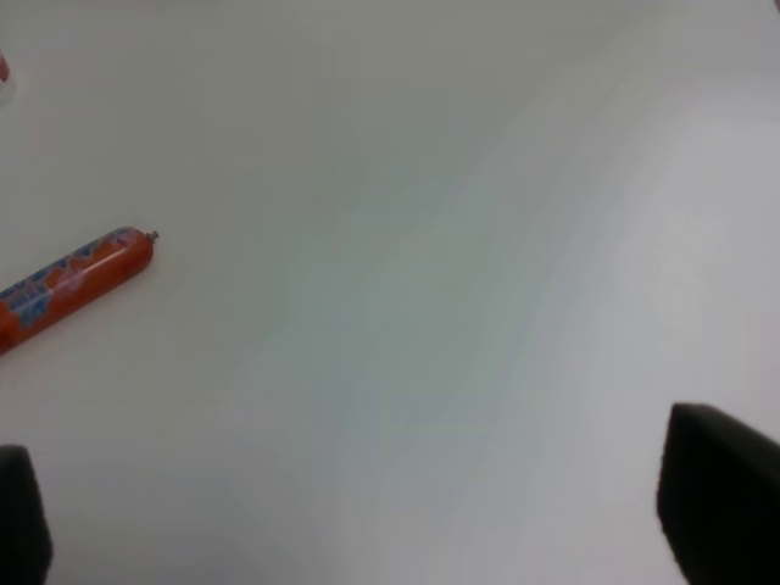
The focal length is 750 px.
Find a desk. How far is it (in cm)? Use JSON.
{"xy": [463, 306], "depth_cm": 45.0}
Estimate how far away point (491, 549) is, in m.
0.37
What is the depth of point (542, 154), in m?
0.52
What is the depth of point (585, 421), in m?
0.41
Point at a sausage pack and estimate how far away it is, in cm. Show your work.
Position in the image: (72, 287)
Edge pixels: (59, 260), (85, 304)
Span in the image = sqrt((85 - 59)**2 + (304 - 260)**2) = 51 px
Real span ~ 2.9 cm
Distance = focal length * real span / span in the image = 750 * 2.9 / 51 = 42.6 cm
